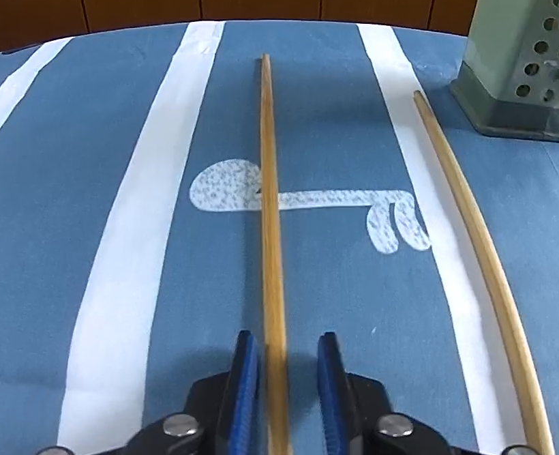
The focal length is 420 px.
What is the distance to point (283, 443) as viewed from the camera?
0.110 meters

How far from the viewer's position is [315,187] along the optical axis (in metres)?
0.182

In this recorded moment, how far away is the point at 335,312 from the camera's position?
141mm

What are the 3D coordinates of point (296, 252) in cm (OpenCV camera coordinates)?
(0.6, 0.9, 15.8)

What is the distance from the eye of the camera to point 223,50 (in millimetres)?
269

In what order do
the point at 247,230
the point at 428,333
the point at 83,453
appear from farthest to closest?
the point at 247,230 > the point at 428,333 > the point at 83,453

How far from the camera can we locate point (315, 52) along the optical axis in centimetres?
26.9

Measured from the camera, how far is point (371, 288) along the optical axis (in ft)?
0.485

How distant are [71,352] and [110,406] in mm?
26

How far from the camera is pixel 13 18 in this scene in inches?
42.49

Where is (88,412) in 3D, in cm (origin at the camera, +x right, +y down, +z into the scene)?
(-6.1, 5.8, 11.4)

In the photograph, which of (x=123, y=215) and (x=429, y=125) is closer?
(x=123, y=215)

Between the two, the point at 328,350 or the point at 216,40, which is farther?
the point at 216,40

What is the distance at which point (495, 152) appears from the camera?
20.7 centimetres

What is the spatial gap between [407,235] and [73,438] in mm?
145

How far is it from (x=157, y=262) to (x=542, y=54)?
0.699 feet

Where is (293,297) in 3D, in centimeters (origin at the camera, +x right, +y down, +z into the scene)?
(0.5, 2.4, 14.5)

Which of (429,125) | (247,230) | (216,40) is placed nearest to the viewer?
(247,230)

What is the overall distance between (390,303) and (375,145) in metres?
0.090

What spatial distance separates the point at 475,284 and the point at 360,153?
8.4cm

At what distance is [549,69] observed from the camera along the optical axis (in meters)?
0.183

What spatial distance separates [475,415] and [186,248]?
0.120 metres

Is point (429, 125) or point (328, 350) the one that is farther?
point (429, 125)
